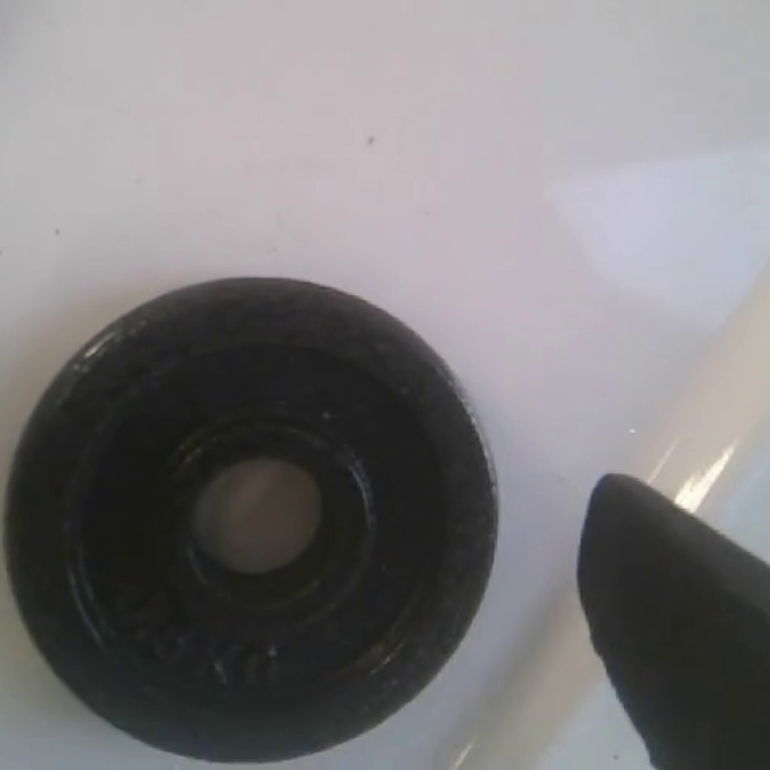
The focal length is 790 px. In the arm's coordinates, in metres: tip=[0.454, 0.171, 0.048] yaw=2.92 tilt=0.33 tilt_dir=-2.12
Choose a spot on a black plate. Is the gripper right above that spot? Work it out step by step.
Black plate: pixel (251, 517)
Spot straight below the gripper: (262, 511)
Offset right in the image ≈ -0.003 m
Offset up in the image ≈ -0.002 m
Image right, in the arm's axes = (cos(yaw), sin(yaw)) = (cos(2.92), sin(2.92)) = (-0.976, 0.220)
Image up, in the arm's axes = (-sin(yaw), cos(yaw)) = (-0.220, -0.976)
Move = offset right × image right + offset up × image up = -0.003 × (-0.976, 0.220) + (-0.002) × (-0.220, -0.976) = (0.003, 0.001) m
Target = tip + move = (0.454, 0.171) + (0.003, 0.001) = (0.457, 0.172) m
Length of the move = √(0.003² + 0.001²) = 0.003 m
Lined up (within 0.02 m)? 0.003 < 0.02, so yes
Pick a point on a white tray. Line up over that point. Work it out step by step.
White tray: pixel (543, 145)
Spot straight below the gripper: (262, 511)
Offset right in the image ≈ 0.055 m
Offset up in the image ≈ 0.072 m
Image right, in the arm's axes = (cos(yaw), sin(yaw)) = (cos(2.92), sin(2.92)) = (-0.976, 0.220)
Image up, in the arm's axes = (-sin(yaw), cos(yaw)) = (-0.220, -0.976)
Move = offset right × image right + offset up × image up = 0.055 × (-0.976, 0.220) + 0.072 × (-0.220, -0.976) = (-0.070, -0.058) m
Target = tip + move = (0.454, 0.171) + (-0.070, -0.058) = (0.384, 0.113) m
Length of the move = √((-0.070)² + (-0.058)²) = 0.091 m
Already lined up (within 0.02 m)? 0.091 ≥ 0.02, so no
